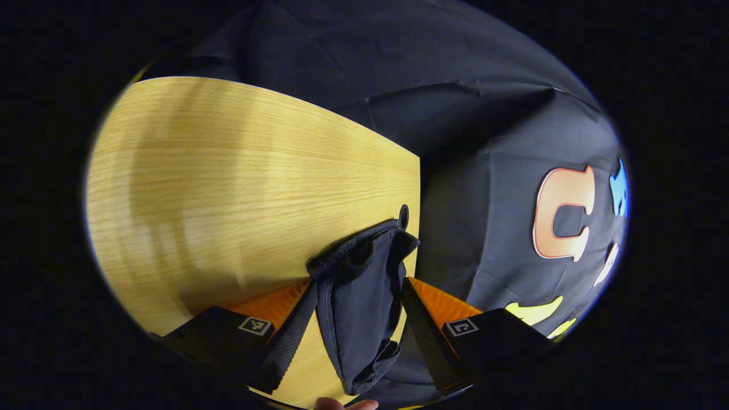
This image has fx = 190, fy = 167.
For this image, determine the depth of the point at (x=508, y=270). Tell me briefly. 37.7cm from the camera.
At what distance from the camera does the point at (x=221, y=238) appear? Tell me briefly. About 7.8cm from the camera.
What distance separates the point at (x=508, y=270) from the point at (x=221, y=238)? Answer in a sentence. My estimate is 60.9cm.
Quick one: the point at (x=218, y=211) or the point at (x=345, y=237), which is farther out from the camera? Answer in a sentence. The point at (x=345, y=237) lies farther out.
